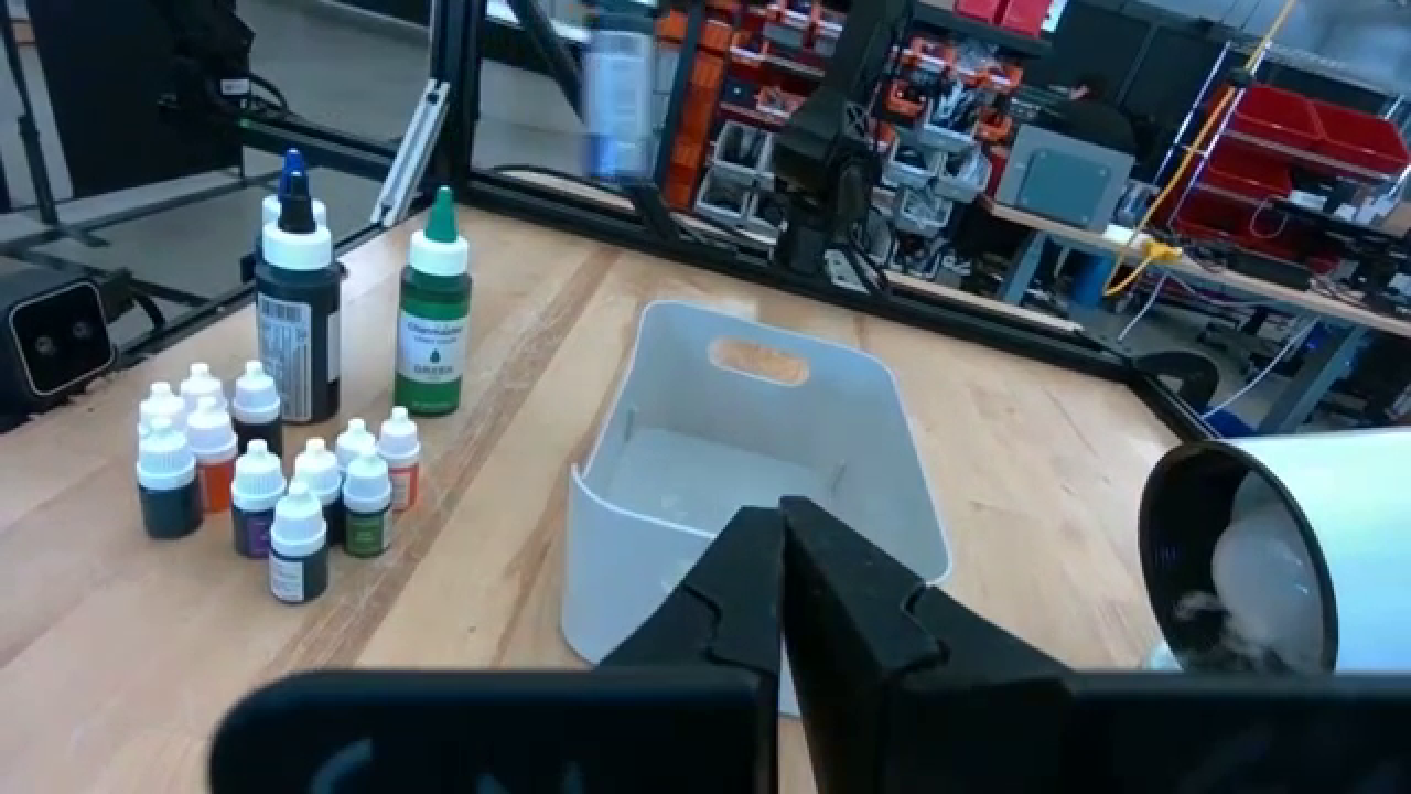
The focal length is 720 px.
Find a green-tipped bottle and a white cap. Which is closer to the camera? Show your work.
Green-tipped bottle: at (433, 320), depth ≈ 36.2 cm
White cap: at (164, 451), depth ≈ 26.1 cm
Comparison: 26.1 < 36.2
Answer: white cap
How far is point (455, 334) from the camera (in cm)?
37.1
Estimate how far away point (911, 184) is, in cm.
214.1
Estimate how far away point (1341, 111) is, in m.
3.471
